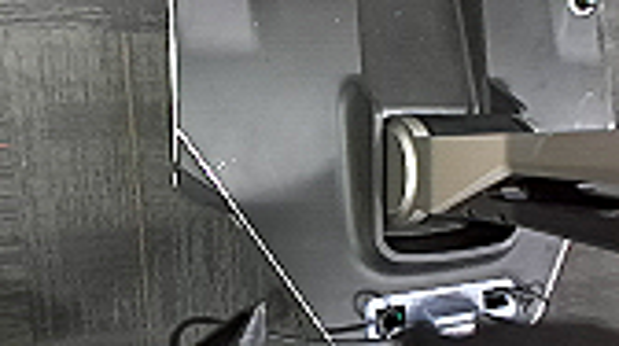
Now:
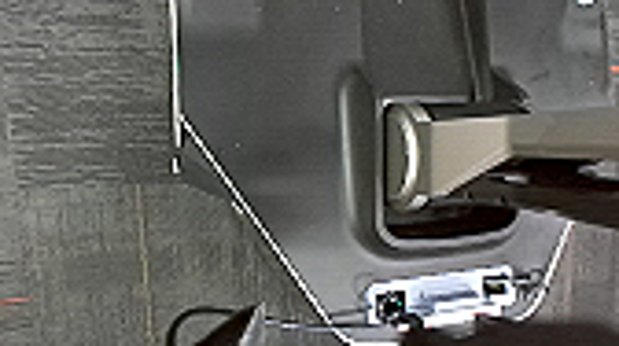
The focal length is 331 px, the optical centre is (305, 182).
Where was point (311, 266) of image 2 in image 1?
[309, 281]
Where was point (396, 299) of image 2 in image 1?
[395, 314]
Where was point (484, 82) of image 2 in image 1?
[481, 93]
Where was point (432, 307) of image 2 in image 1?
[432, 322]
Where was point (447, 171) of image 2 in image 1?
[446, 187]
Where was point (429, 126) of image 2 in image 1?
[428, 141]
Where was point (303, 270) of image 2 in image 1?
[302, 285]
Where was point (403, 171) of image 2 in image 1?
[402, 186]
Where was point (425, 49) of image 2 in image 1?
[423, 61]
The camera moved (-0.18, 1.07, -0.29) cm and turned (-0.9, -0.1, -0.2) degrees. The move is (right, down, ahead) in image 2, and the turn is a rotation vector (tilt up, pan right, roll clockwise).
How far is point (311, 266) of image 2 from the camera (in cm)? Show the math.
Match in image 1: (309, 281)
Lens distortion: small
Corrected for the turn = (309, 281) rotated by (0.9, 0.1, 0.2) degrees = (309, 275)
Shift in y = 275 − 266 = 9 px, too small to triangulate
Estimated depth ≈ 39.8 cm
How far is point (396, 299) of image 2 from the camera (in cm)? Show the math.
Match in image 1: (395, 314)
Lens distortion: small
Corrected for the turn = (395, 314) rotated by (0.9, 0.1, 0.2) degrees = (395, 308)
Shift in y = 308 − 299 = 9 px, too small to triangulate
Estimated depth ≈ 41.9 cm
